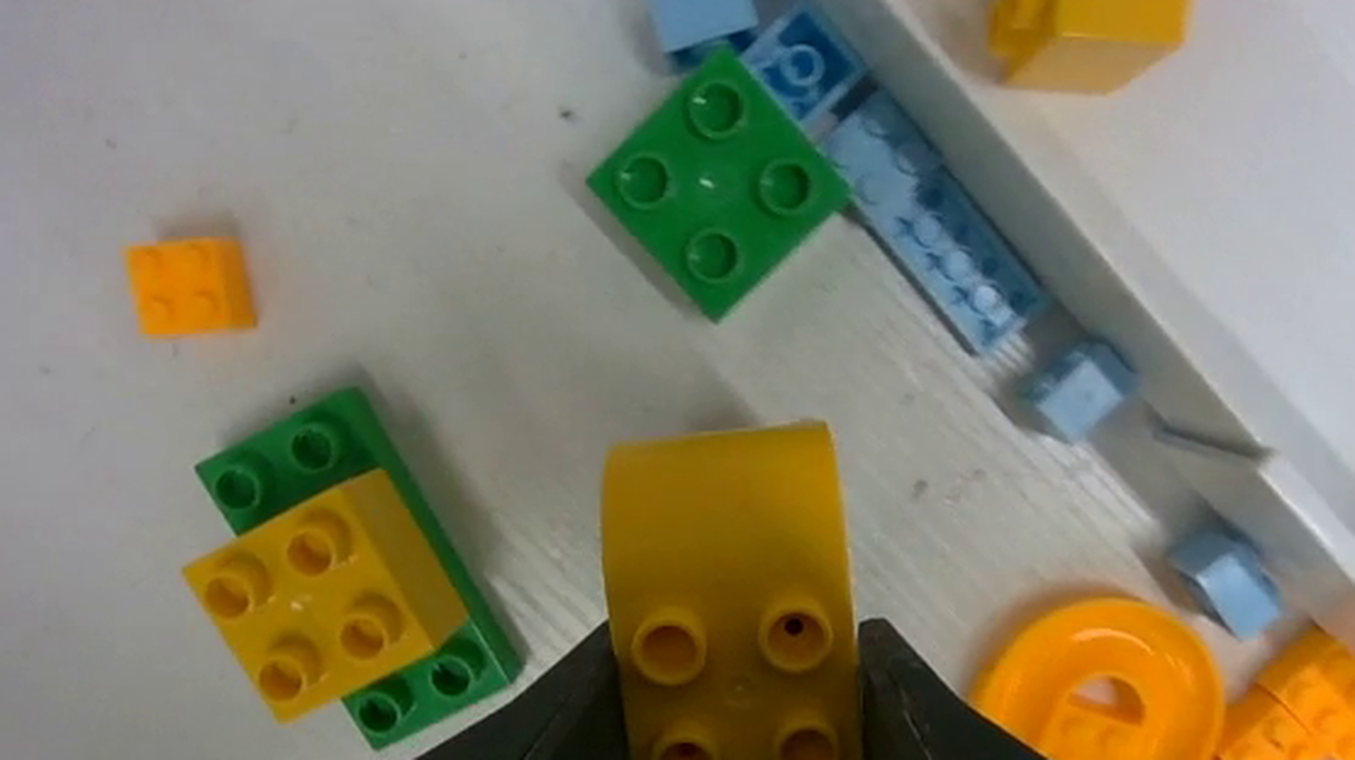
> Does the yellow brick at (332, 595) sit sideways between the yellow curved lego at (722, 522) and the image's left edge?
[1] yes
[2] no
1
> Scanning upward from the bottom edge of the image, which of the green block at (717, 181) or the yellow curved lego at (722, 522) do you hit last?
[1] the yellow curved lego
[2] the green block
2
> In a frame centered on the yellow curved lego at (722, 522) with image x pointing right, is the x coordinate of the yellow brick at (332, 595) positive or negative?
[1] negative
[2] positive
1
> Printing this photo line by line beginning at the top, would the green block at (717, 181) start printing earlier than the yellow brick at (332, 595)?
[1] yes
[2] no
1
